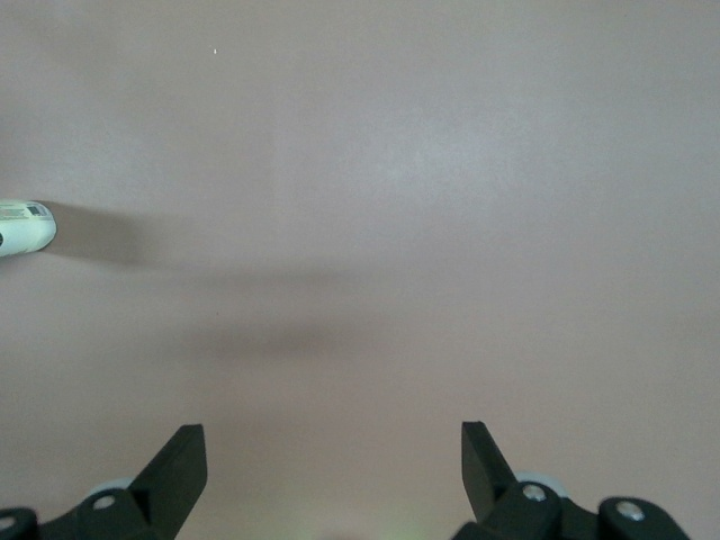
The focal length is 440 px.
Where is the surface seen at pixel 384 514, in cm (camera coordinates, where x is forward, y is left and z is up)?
(69.2, -3.5, -38.9)

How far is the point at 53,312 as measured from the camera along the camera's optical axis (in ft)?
2.115

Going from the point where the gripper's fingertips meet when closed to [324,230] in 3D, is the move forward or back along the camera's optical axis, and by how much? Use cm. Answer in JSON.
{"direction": "forward", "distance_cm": 45.7}

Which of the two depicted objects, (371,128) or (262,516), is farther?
(262,516)

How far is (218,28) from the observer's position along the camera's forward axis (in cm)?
57.9

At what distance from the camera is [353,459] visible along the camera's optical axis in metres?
0.677

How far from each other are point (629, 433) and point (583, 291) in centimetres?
24.1

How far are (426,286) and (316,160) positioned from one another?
0.779ft

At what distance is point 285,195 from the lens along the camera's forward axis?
61.4cm

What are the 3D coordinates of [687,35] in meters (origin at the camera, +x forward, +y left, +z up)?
(0.574, -0.432, 0.314)

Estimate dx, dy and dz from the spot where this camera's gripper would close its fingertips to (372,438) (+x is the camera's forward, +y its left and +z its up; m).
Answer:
(0.507, -0.027, -0.197)

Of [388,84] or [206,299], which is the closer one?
[388,84]

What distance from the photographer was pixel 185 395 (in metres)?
0.664

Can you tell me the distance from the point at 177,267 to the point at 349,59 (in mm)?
380

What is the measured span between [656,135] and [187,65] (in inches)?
25.60

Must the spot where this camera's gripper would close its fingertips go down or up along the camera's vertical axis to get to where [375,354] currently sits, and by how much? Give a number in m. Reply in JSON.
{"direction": "down", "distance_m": 0.064}

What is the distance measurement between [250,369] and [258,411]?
0.222 feet

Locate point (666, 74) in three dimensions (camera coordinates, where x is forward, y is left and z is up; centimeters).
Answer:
(58.2, -41.0, 26.6)

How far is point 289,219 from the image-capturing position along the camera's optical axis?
0.619 metres

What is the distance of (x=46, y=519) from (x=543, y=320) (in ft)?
2.776

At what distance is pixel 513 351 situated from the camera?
2.124 feet

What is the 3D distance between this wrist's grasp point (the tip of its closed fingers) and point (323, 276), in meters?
0.473

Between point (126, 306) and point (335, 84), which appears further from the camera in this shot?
point (126, 306)

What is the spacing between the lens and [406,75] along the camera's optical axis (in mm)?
586

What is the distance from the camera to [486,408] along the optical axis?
0.662m
